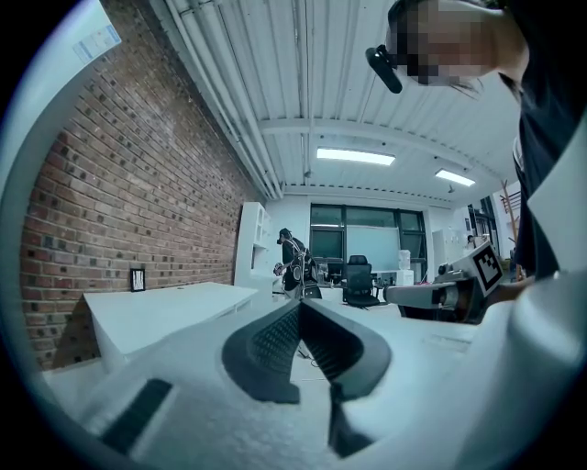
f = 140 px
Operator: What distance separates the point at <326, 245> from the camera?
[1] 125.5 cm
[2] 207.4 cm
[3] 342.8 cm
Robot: [3]
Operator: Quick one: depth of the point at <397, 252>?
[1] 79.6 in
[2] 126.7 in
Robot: [2]
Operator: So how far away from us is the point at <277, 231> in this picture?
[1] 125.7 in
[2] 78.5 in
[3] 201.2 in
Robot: [1]
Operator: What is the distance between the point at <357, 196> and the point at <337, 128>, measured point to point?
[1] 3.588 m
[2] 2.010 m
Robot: [2]
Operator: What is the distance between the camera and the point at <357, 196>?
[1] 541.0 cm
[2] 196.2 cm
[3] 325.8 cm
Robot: [3]
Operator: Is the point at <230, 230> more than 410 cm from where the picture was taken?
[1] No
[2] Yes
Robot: [1]
